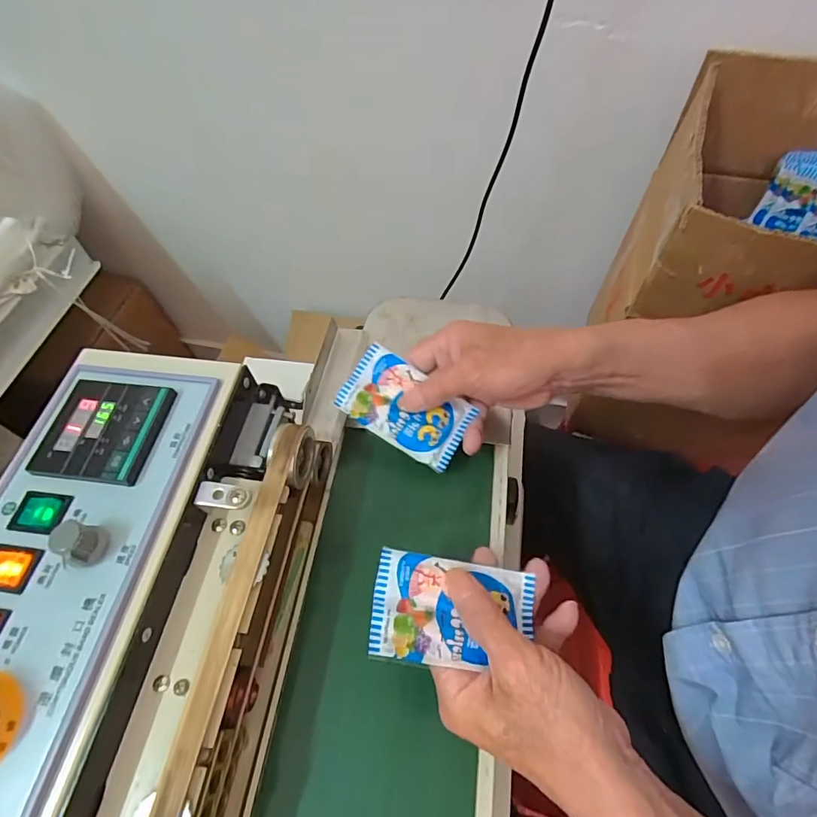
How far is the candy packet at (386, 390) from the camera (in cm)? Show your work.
Endpoints: (348, 377), (461, 445)
Physical size ≈ 10.8 cm
Apparent size = √((461 - 348)² + (445 - 377)²) = 132 px
Focal length ≈ 470 px
Depth = focal length · physical size / apparent size = 470 · 10.8 / 132 = 38.5 cm
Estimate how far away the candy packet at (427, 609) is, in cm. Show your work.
Endpoints: (372, 601), (533, 630)
Physical size ≈ 10.4 cm
Apparent size = √((533 - 372)² + (630 - 601)²) = 164 px
Depth = focal length · physical size / apparent size = 470 · 10.4 / 164 = 29.8 cm
